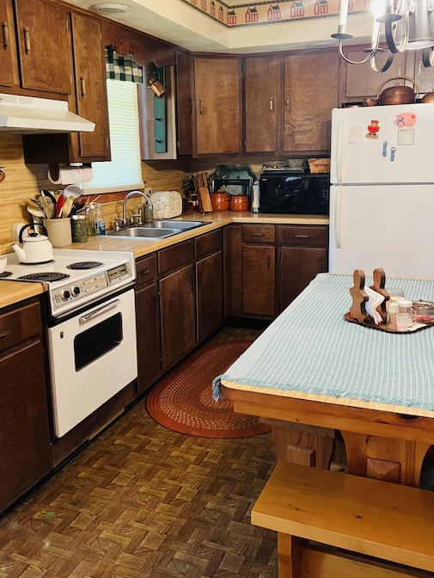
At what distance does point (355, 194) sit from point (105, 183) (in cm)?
176

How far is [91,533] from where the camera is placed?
6.73ft

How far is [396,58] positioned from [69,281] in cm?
303

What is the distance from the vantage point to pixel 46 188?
3.08 metres

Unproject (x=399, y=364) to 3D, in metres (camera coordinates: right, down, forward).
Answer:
(0.52, 0.21, 1.51)

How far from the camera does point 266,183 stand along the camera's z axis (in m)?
4.25

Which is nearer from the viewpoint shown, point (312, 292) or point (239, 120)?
point (312, 292)

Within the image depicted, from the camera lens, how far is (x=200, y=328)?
3820 mm

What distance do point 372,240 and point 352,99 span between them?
119cm

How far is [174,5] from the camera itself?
3.18 m

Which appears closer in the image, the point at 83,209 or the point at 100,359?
the point at 100,359

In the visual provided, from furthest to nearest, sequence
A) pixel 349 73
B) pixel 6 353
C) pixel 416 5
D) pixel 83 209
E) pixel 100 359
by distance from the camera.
1. pixel 349 73
2. pixel 83 209
3. pixel 100 359
4. pixel 6 353
5. pixel 416 5

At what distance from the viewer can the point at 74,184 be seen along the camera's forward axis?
3.17 m

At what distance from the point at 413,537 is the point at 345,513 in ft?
0.57

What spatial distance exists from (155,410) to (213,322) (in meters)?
1.18

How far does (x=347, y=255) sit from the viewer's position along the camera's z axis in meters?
3.74

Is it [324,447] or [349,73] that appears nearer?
[324,447]

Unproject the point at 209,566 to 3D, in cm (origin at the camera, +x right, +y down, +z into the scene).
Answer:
(-3, 97, 188)

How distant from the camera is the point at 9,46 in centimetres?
235

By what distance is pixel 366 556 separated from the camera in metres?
1.65

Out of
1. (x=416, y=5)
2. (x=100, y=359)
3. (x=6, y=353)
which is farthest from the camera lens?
(x=100, y=359)

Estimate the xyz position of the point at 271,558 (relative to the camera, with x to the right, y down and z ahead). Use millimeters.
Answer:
(191, 953, 1910)

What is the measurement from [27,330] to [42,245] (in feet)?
1.93
